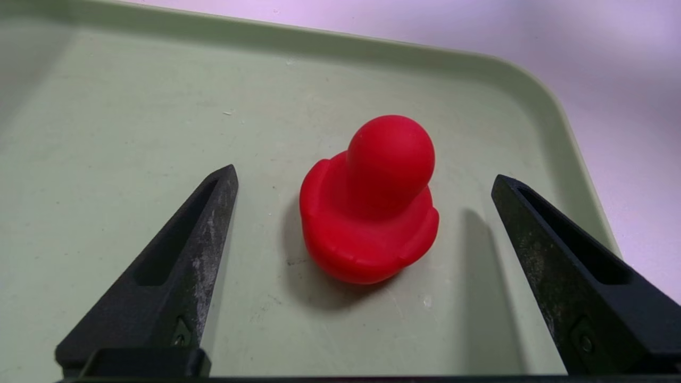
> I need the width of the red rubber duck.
4.3 cm.
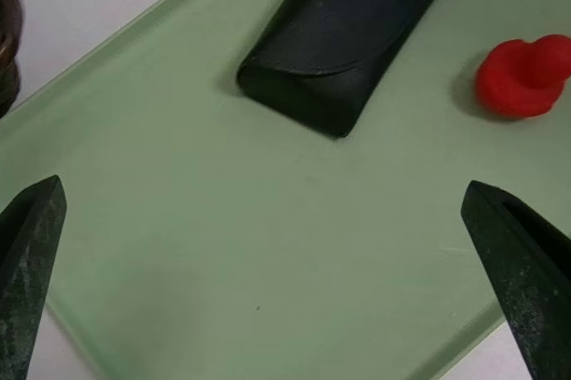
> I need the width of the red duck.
4.4 cm.
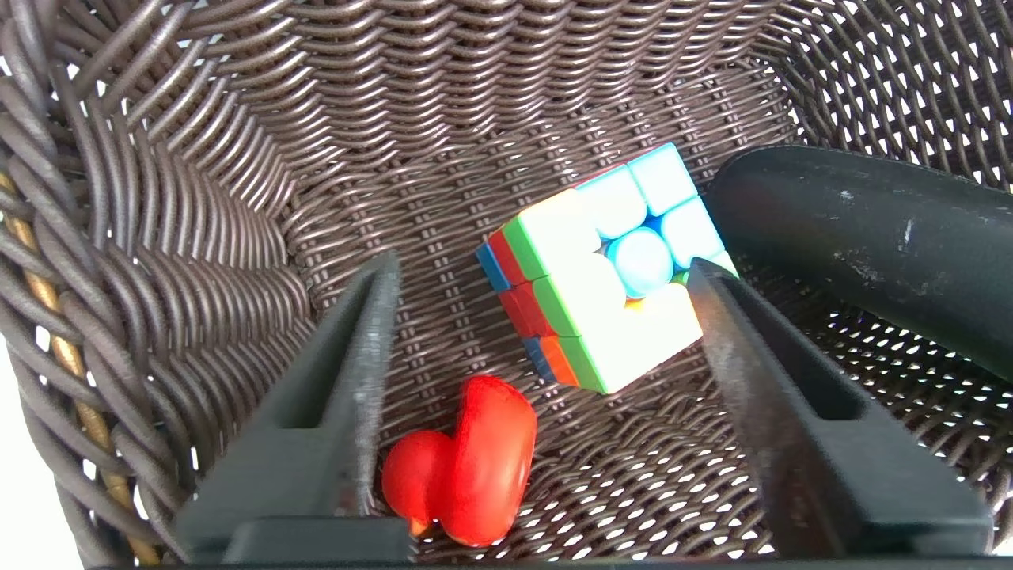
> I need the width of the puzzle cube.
7.6 cm.
